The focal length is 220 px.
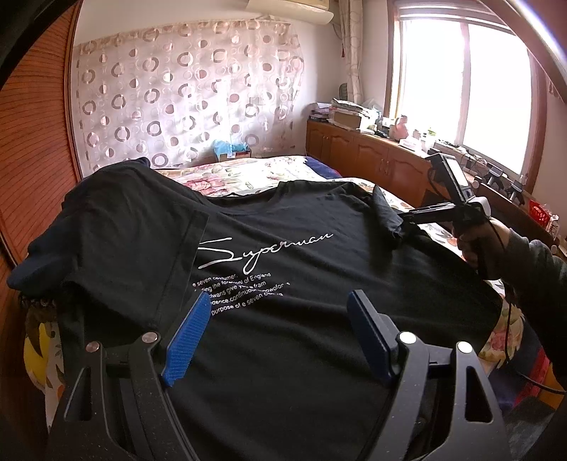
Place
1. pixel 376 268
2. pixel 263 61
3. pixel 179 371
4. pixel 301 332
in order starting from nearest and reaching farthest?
pixel 179 371, pixel 301 332, pixel 376 268, pixel 263 61

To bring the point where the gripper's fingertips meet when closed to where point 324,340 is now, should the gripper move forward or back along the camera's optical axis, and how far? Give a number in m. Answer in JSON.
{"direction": "forward", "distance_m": 0.047}

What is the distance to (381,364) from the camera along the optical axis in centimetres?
6.4

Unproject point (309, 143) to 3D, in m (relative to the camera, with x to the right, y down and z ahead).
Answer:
(0.338, -0.992, 2.132)

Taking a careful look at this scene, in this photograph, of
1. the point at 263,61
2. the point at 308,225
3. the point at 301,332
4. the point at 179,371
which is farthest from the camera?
the point at 263,61

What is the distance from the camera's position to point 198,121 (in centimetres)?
166.3

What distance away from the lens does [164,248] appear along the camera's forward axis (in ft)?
0.777

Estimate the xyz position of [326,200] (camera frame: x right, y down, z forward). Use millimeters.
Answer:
(93, -72, 402)

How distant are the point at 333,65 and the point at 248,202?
234.3 centimetres

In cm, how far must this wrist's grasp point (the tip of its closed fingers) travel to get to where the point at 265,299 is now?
8.9

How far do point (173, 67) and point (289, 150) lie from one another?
145.2cm

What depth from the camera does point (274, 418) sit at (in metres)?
0.120

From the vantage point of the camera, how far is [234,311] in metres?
0.203

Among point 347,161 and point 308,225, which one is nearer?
point 308,225

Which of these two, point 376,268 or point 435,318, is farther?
point 376,268

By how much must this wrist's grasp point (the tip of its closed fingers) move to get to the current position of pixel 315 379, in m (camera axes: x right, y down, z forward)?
(0.031, 0.078, 0.017)

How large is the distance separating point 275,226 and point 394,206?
0.283 meters

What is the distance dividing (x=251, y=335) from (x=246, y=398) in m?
0.060

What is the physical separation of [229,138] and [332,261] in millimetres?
1952

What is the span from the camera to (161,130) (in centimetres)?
154.4

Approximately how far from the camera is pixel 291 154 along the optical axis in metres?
2.205

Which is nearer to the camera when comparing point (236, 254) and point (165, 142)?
point (236, 254)

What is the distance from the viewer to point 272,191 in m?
0.409

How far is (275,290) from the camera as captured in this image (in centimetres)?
22.4

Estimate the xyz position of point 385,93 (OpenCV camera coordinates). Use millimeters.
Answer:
(974, -1304, 1479)

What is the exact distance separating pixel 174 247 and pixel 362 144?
1704 mm

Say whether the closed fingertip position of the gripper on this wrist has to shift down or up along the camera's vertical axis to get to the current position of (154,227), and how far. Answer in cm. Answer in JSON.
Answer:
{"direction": "up", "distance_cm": 4.9}
